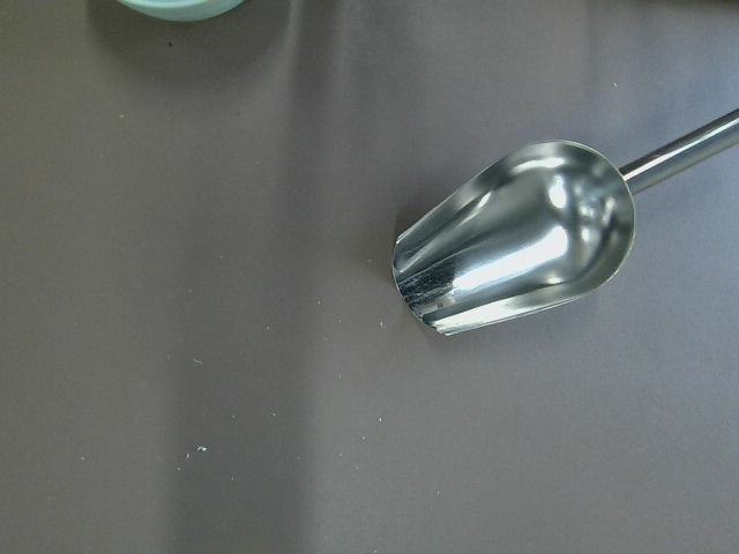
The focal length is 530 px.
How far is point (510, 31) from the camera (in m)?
0.361
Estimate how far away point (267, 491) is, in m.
0.353
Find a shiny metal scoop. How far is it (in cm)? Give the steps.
Position in the image: (520, 237)
Edges: (551, 142), (593, 289)
Size in the image = √((593 − 551)² + (289 − 142)²) = 153 px
True size ≈ 9.3 cm
Distance from the camera = focal length × true size / size in the image = 530 × 9.3 / 153 = 32.2 cm
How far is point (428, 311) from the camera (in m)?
0.348
